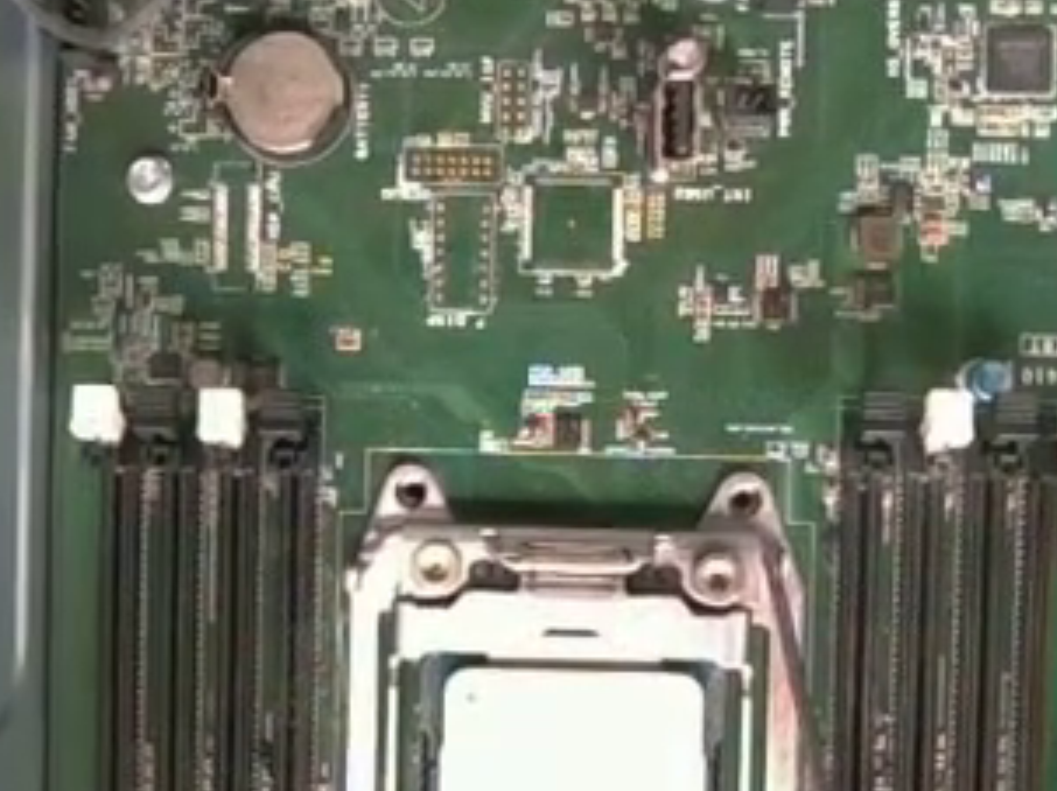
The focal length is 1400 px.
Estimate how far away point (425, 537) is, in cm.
23.1
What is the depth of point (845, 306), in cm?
23.2
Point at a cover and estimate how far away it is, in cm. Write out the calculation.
Location: (572, 593)
Edges: (344, 766), (809, 776)
Apparent size = √((809 − 344)² + (776 − 766)²) = 465 px
Real size ≈ 7.8 cm
Distance = focal length × real size ÷ apparent size = 1400 × 7.8 ÷ 465 = 23.5 cm
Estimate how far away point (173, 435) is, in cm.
22.3
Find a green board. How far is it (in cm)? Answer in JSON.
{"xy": [778, 278], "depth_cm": 23.3}
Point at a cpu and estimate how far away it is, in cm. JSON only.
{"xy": [579, 785], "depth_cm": 22.7}
